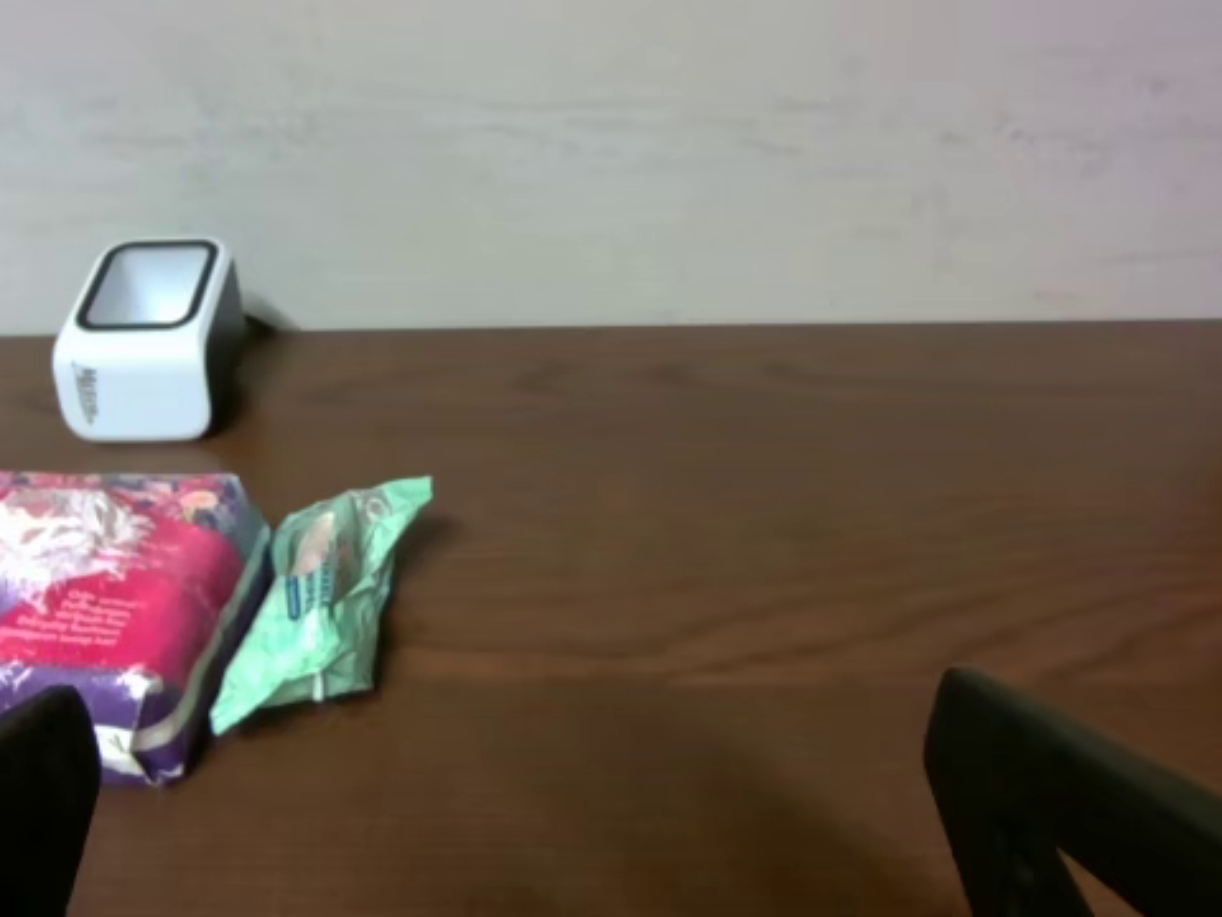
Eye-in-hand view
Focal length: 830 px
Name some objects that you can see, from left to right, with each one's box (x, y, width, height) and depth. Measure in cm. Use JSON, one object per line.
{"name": "white device", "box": [53, 239, 189, 202], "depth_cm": 45.3}
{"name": "light green packet", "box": [211, 476, 222, 258], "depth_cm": 28.5}

